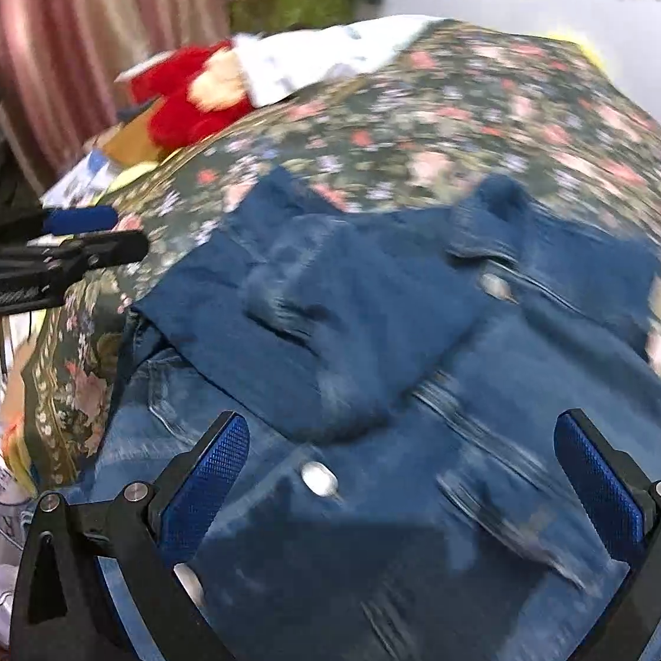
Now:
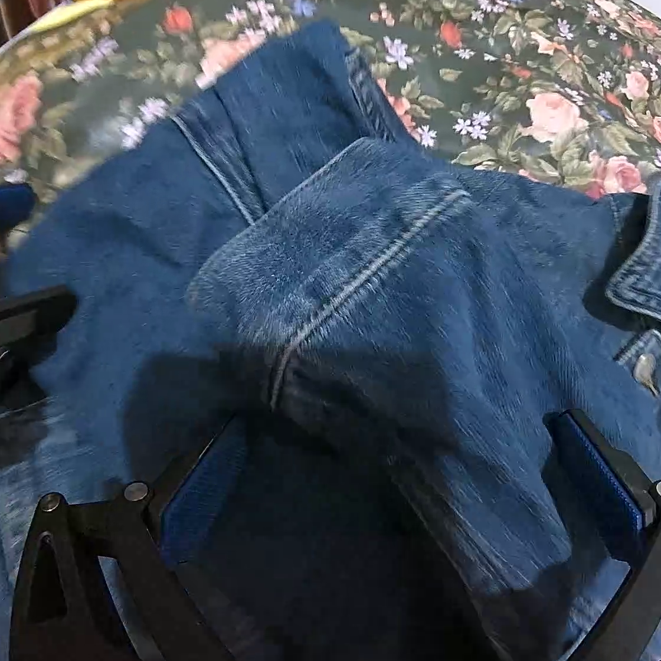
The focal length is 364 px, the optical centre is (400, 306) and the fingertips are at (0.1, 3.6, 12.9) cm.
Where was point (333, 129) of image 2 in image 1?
[289, 217]
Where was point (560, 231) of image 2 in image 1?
[418, 230]
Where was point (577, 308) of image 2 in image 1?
[441, 267]
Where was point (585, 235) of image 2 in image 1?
[434, 227]
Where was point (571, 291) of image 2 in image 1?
[434, 259]
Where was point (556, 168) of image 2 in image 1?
[434, 198]
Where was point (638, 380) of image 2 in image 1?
[499, 298]
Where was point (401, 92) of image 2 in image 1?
[334, 187]
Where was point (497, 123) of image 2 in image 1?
[396, 185]
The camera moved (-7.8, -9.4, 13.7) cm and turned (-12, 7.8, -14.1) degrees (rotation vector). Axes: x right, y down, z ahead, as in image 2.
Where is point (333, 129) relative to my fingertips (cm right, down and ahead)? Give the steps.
Same point in image 1: (289, 217)
Lens distortion: too large to triangulate
Depth ≈ 13.4 cm
Right of the camera ≈ -2.7 cm
Down from the camera ≈ -7.2 cm
From the fingertips = (right, down, depth) - fingertips = (-2.7, -7.2, 13.4) - (0.1, 3.6, 12.9) = (-2.8, -10.8, 0.5) cm
Between the fingers? no
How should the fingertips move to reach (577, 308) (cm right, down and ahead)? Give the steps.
Same point in image 1: (441, 267)
Lens distortion: too large to triangulate
Depth ≈ 16.2 cm
Right of the camera ≈ 8.6 cm
Down from the camera ≈ 0.1 cm
From the fingertips = (right, down, depth) - fingertips = (8.6, 0.1, 16.2) - (0.1, 3.6, 12.9) = (8.5, -3.5, 3.3) cm
Between the fingers? no
